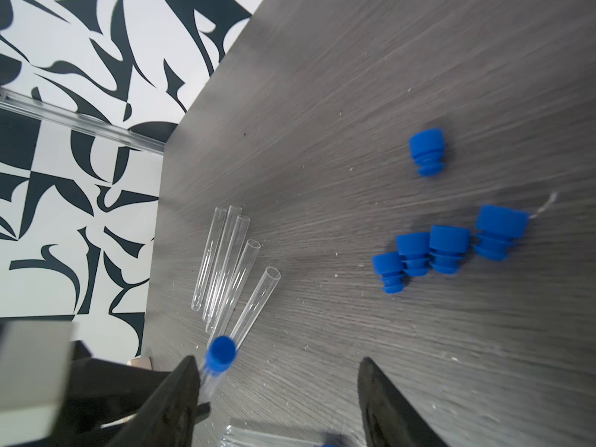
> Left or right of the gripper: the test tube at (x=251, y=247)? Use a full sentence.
The test tube at (x=251, y=247) lies to the gripper's left.
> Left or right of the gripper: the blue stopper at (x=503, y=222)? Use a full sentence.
The blue stopper at (x=503, y=222) lies to the gripper's right.
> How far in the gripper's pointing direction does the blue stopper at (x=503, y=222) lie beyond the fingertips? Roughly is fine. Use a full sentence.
The forward offset of the blue stopper at (x=503, y=222) from the gripper's fingertips along the tool axis is 3 cm.
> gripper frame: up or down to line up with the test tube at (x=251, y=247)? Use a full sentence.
To aim directly at the test tube at (x=251, y=247), the end effector must shift, in its own frame, down.
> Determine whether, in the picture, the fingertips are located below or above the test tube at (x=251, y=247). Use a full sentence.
In the picture, the fingertips are below the test tube at (x=251, y=247).
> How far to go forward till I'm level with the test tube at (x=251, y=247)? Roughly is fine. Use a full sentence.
The forward offset of the test tube at (x=251, y=247) from the gripper's fingertips along the tool axis is 17 cm.
